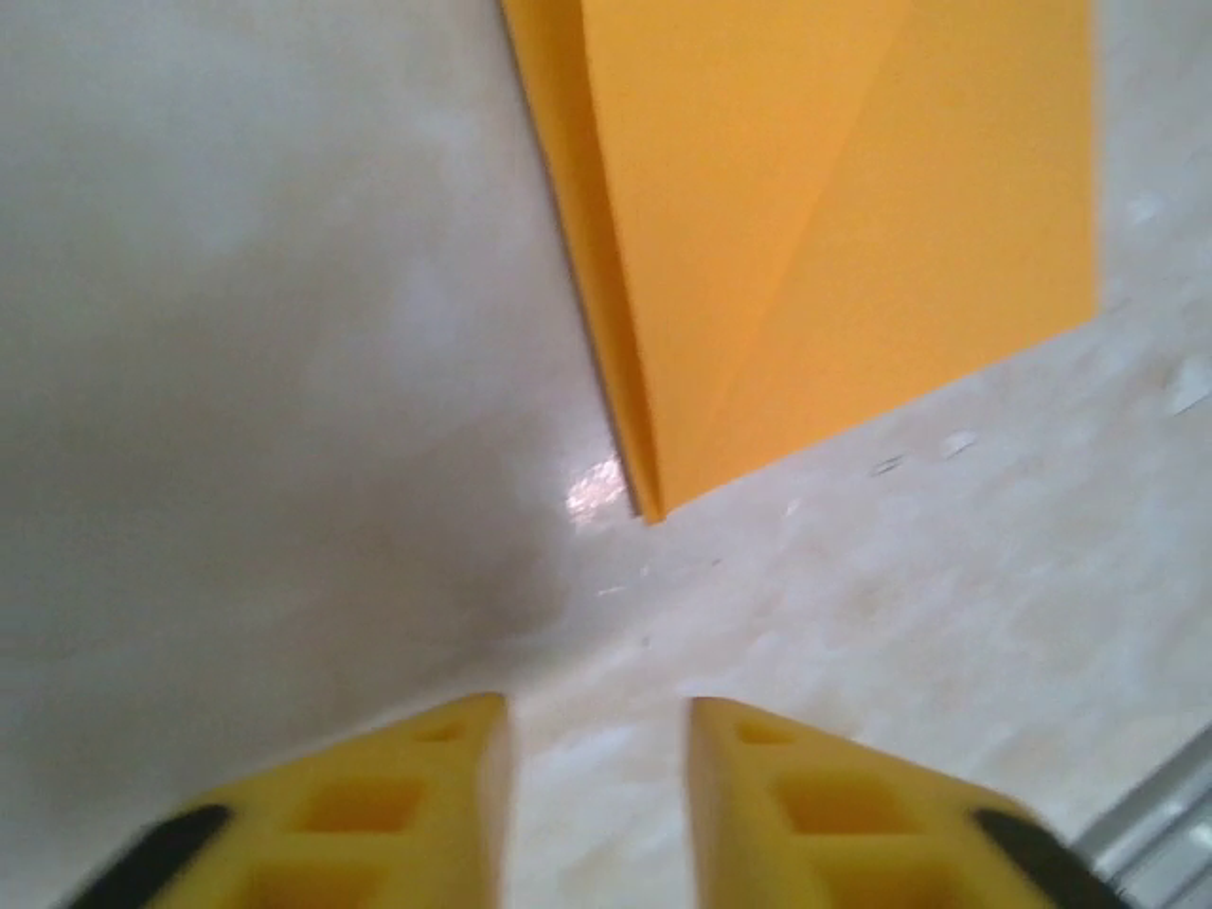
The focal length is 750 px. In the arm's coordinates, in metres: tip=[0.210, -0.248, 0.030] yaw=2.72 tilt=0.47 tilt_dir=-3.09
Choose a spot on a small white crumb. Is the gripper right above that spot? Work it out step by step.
Small white crumb: at (1188, 387)
Where the gripper would land: (546, 662)
Offset right in the picture: about 0.141 m
Offset up in the picture: about 0.033 m
Picture right, in the arm's axes = (cos(yaw), sin(yaw)) = (cos(2.72), sin(2.72)) = (-0.912, 0.409)
Picture up, in the arm's axes = (-sin(yaw), cos(yaw)) = (-0.409, -0.912)
Move = offset right * picture right + offset up * picture up = 0.141 * (-0.912, 0.409) + 0.033 * (-0.409, -0.912) = (-0.142, 0.028) m
Goal = tip + move = (0.210, -0.248) + (-0.142, 0.028) = (0.068, -0.220) m
Distance to move = sqrt((-0.142)^2 + 0.028^2) = 0.145 m
Lined up (within 0.02 m)? 0.145 >= 0.02, so no
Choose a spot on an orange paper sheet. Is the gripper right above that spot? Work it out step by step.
Orange paper sheet: at (826, 199)
Where the gripper would land: (546, 662)
Offset right in the picture: about 0.043 m
Offset up in the picture: about 0.066 m
Picture right, in the arm's axes = (cos(yaw), sin(yaw)) = (cos(2.72), sin(2.72)) = (-0.912, 0.409)
Picture up, in the arm's axes = (-sin(yaw), cos(yaw)) = (-0.409, -0.912)
Move = offset right * picture right + offset up * picture up = 0.043 * (-0.912, 0.409) + 0.066 * (-0.409, -0.912) = (-0.066, -0.043) m
Goal = tip + move = (0.210, -0.248) + (-0.066, -0.043) = (0.144, -0.291) m
Distance to move = sqrt((-0.066)^2 + (-0.043)^2) = 0.079 m
Lined up (within 0.02 m)? 0.079 >= 0.02, so no
